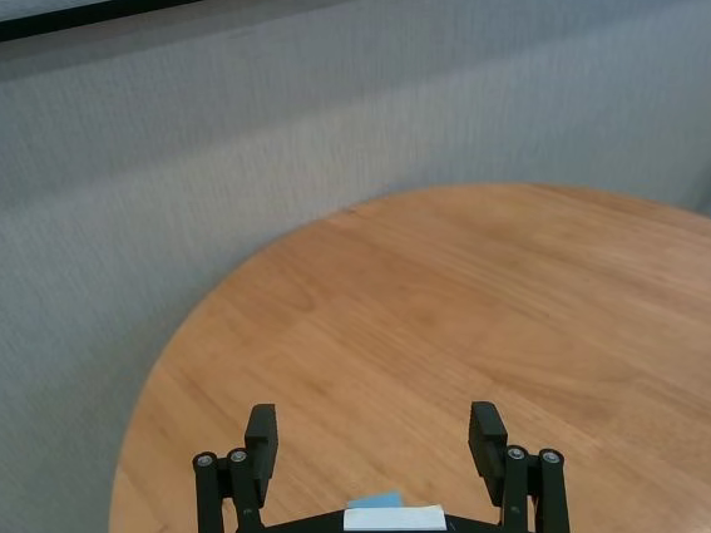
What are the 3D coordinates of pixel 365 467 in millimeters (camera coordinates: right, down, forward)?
(7, 132, 318)

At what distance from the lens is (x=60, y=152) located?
38.9 centimetres

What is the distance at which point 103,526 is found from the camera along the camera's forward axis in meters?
0.610

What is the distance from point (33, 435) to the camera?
19.58 inches

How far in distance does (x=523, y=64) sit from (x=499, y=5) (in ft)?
0.294

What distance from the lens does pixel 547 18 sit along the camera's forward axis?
59.8 cm

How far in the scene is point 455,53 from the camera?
0.553 metres

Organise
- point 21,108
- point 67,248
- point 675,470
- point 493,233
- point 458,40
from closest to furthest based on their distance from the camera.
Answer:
point 675,470 < point 21,108 < point 67,248 < point 493,233 < point 458,40

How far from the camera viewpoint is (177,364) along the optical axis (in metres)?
0.405

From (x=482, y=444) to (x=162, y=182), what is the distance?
15.14 inches

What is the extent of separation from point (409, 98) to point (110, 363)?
430mm

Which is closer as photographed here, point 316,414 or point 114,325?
point 316,414

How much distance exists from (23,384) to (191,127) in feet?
0.984

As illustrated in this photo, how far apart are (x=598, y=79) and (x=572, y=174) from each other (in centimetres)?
14.5

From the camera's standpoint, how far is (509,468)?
5.45 inches

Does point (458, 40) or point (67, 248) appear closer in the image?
point (67, 248)

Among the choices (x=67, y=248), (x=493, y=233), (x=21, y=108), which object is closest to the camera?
(x=21, y=108)

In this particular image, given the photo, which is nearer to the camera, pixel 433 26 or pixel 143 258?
pixel 143 258

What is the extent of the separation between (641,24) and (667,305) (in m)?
0.485

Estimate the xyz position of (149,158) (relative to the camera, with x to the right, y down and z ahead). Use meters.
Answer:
(-0.180, -0.094, 0.429)

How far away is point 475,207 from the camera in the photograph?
551 millimetres

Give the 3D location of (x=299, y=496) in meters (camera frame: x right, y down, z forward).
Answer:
(-0.036, 0.146, 0.306)

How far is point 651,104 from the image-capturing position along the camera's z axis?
0.813m
